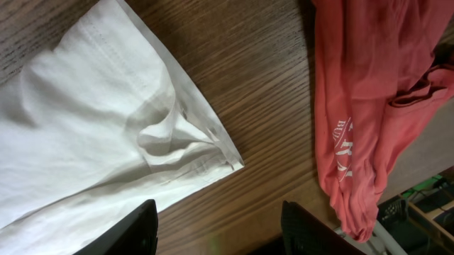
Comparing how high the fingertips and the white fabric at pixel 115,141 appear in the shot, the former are lower.
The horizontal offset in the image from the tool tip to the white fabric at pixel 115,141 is 0.09 metres to the left.
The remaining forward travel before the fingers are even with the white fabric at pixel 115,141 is 0.09 metres.
